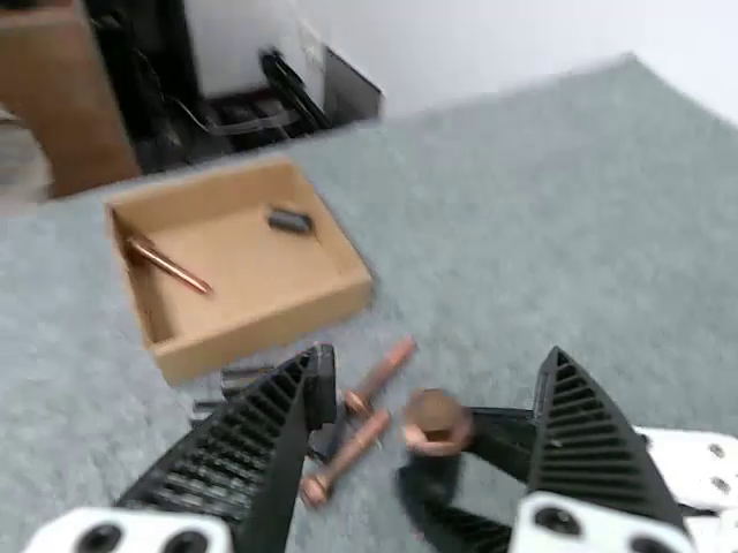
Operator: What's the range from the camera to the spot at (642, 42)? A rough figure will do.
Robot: 27 inches
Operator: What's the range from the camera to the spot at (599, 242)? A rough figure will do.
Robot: 18 inches
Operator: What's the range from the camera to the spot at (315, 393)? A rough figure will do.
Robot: 5 inches
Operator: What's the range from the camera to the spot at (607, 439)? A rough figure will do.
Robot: 4 inches
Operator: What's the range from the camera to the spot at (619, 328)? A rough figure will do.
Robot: 16 inches
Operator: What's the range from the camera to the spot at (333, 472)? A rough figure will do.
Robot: 13 inches
